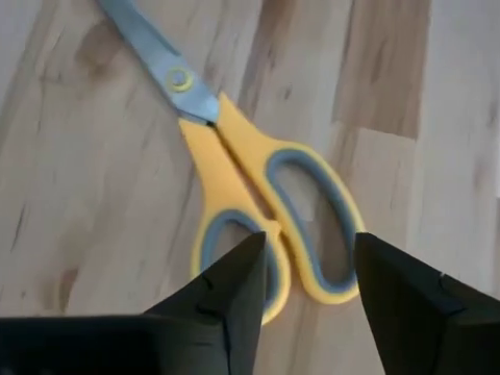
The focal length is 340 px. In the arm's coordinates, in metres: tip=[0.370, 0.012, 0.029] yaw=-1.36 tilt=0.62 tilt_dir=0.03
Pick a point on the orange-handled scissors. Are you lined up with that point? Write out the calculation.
Orange-handled scissors: pixel (255, 218)
Going straight down, the gripper lands at: (300, 250)
Gap right in the image ≈ -0.018 m
Gap up in the image ≈ 0.012 m
Image right, in the arm's axes = (cos(yaw), sin(yaw)) = (cos(-1.36), sin(-1.36)) = (0.209, -0.978)
Image up, in the arm's axes = (-sin(yaw), cos(yaw)) = (0.978, 0.209)
Move = gap right × image right + gap up × image up = -0.018 × (0.209, -0.978) + 0.012 × (0.978, 0.209) = (0.008, 0.020) m
New position = tip + move = (0.370, 0.012) + (0.008, 0.020) = (0.378, 0.032) m
Distance to move = √(0.008² + 0.020²) = 0.022 m
Lined up (within 0.02 m)? 0.022 ≥ 0.02, so no
